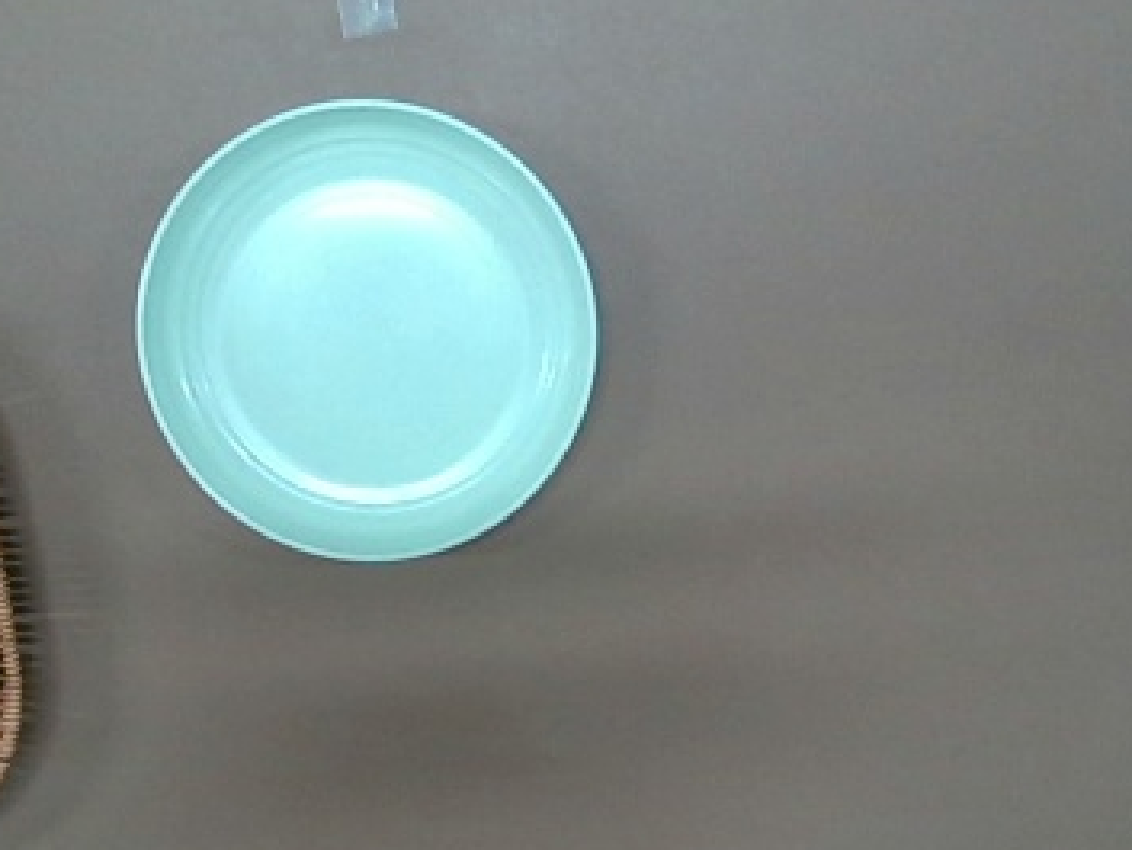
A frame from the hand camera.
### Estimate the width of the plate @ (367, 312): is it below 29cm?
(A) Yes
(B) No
A

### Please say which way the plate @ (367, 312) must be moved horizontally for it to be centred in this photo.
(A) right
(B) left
A

